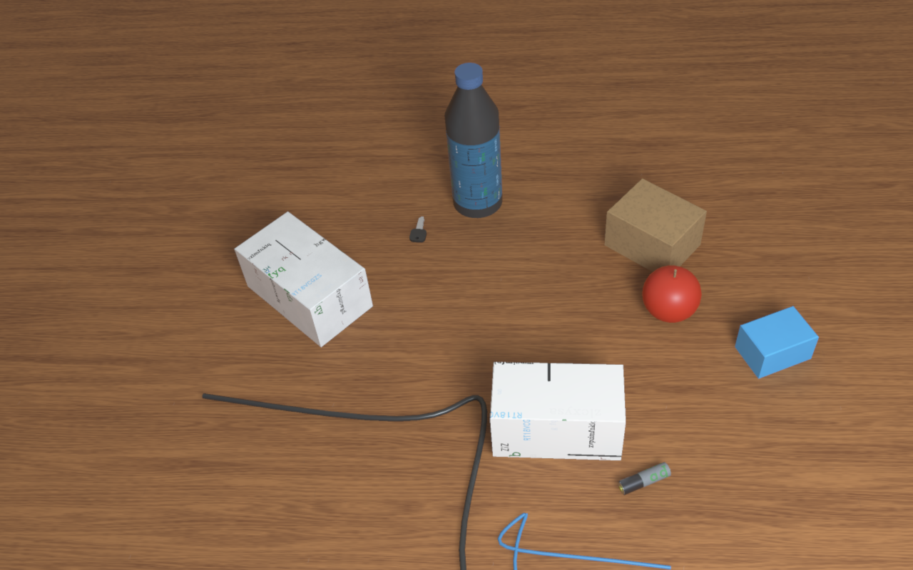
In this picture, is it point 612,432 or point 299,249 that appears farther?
point 299,249

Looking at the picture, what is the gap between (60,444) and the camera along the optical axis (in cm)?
98.9

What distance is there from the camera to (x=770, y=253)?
109.2 centimetres

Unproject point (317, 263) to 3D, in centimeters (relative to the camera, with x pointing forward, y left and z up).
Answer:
(103.9, 15.2, 2.3)

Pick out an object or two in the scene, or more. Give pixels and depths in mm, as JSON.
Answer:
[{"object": "key", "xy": [419, 232], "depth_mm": 1146}, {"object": "box", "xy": [304, 278], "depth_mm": 1027}]

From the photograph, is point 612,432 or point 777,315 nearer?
point 612,432

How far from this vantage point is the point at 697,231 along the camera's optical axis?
107.7 centimetres

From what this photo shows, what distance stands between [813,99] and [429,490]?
0.75 metres

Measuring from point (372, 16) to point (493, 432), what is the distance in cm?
78.9

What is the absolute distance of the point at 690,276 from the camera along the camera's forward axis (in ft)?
3.31

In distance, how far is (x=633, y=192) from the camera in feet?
3.58

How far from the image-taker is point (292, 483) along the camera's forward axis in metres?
0.94

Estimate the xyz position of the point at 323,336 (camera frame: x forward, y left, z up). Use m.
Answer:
(1.040, 0.145, -0.056)

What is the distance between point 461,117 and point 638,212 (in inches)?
8.79

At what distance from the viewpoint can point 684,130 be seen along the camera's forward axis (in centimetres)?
123.8

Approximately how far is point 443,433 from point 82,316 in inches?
17.84

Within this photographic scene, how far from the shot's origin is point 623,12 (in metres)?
1.42

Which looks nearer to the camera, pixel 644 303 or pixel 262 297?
pixel 644 303
